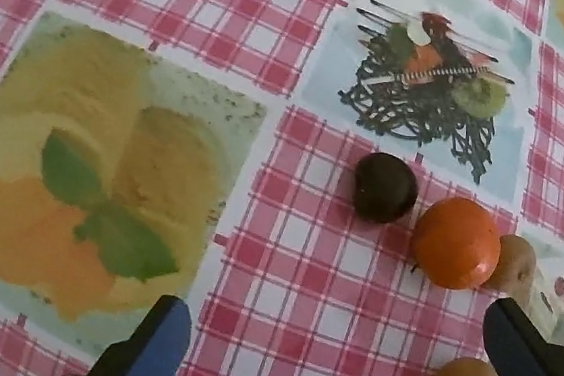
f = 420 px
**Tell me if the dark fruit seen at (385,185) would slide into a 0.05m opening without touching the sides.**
Yes.

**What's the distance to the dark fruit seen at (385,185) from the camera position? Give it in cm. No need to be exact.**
15

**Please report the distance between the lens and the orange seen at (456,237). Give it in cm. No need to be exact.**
14

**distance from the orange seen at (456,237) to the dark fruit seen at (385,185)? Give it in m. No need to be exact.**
0.03

